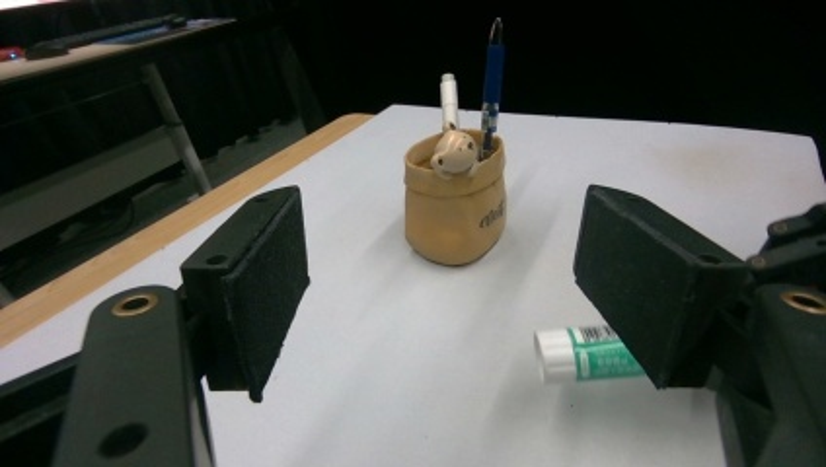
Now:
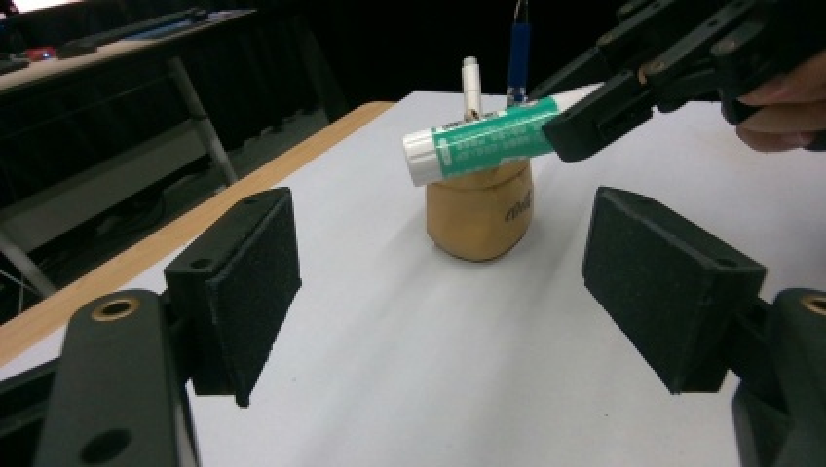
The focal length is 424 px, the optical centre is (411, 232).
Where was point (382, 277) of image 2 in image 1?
[362, 281]
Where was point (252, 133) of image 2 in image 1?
[227, 142]
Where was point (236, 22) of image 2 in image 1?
[214, 31]
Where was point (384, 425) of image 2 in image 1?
[364, 419]
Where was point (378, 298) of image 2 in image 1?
[358, 301]
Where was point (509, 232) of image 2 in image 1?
[483, 238]
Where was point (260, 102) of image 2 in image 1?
[236, 111]
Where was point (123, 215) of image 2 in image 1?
[89, 222]
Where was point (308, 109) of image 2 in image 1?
[285, 120]
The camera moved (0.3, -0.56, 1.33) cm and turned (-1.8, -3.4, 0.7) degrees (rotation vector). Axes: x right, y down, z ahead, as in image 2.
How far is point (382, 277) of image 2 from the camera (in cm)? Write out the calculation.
In image 1: (362, 281)
Lens distortion: small
Corrected for the turn = (362, 281) rotated by (1.8, 3.4, -0.7) degrees = (388, 268)
Shift in y = 268 - 277 = -9 px, too small to triangulate
Depth by eye ≈ 31.0 cm
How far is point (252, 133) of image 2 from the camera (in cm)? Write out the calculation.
In image 1: (227, 142)
Lens distortion: small
Corrected for the turn = (227, 142) rotated by (1.8, 3.4, -0.7) degrees = (254, 132)
Shift in x = 254 - 252 = 2 px, too small to triangulate
Depth by eye ≈ 246.0 cm
